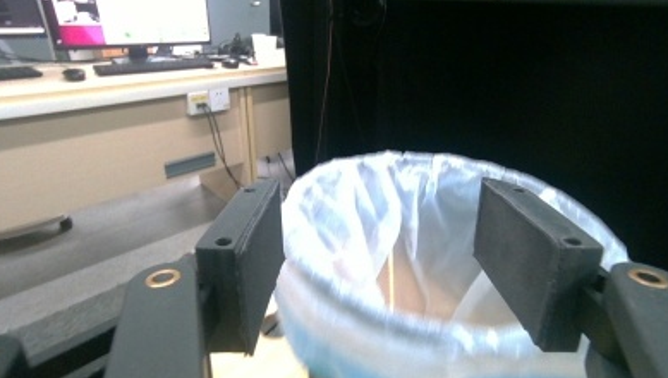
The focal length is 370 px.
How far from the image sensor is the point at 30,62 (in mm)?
1495

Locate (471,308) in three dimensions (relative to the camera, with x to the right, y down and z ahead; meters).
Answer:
(0.140, 0.122, 0.377)

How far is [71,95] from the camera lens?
1.177 m

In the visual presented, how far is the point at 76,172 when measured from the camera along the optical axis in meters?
1.275

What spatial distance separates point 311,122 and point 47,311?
116.0cm

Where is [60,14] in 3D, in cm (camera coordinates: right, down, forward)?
(-100.2, -64.1, 137.6)

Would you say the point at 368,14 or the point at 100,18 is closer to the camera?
the point at 368,14

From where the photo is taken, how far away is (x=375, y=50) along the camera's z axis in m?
1.396

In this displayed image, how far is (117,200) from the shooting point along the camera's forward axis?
6.594ft

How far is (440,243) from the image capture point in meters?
0.385

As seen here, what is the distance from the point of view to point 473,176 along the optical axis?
35.4 cm

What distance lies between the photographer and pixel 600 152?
951mm

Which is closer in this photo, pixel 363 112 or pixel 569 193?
pixel 569 193

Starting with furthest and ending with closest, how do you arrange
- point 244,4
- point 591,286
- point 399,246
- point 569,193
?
point 244,4 > point 569,193 > point 399,246 > point 591,286

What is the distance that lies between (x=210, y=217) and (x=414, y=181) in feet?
5.550

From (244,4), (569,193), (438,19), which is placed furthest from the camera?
(244,4)

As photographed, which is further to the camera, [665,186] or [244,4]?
[244,4]

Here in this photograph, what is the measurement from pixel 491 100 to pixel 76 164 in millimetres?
1371

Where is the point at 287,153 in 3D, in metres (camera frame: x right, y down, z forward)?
(-0.263, -0.202, 2.139)

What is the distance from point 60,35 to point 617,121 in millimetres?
1840

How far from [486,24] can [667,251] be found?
0.758 meters

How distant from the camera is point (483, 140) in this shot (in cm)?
118.5

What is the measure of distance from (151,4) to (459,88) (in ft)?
4.234
